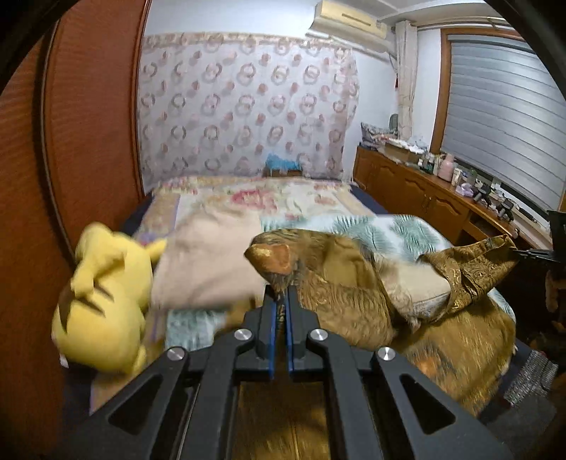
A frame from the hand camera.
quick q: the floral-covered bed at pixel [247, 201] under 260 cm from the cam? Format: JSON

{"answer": true}

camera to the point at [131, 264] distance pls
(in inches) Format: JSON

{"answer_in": 18.4}

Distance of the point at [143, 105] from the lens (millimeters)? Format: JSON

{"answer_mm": 1500}

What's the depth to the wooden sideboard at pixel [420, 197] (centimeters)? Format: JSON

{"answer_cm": 149.3}

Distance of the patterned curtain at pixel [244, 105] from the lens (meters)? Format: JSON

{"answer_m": 1.801}

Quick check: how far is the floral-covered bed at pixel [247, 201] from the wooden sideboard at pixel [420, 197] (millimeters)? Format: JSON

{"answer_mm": 1362}

